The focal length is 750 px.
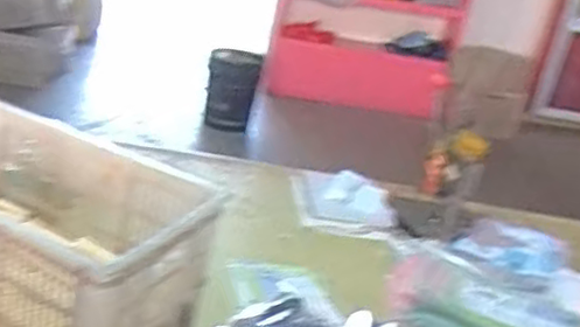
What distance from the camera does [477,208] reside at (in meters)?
1.807

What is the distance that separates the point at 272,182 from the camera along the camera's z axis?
171.0 centimetres

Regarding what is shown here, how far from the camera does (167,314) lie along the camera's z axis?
98.9cm

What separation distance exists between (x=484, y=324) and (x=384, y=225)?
0.347 metres

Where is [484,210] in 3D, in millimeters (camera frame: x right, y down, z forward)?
(427, 108, 1815)

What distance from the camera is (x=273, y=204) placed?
164.3cm

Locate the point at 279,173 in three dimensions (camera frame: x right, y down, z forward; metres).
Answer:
(-0.029, 0.023, 1.758)

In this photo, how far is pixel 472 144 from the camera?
5.038 ft

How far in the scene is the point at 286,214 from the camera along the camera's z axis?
1.616 meters

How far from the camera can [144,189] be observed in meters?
1.057

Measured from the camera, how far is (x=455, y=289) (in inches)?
55.07

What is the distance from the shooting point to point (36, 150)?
116.9 cm

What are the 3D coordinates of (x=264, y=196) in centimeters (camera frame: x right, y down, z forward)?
(-6.1, 7.3, 166.4)
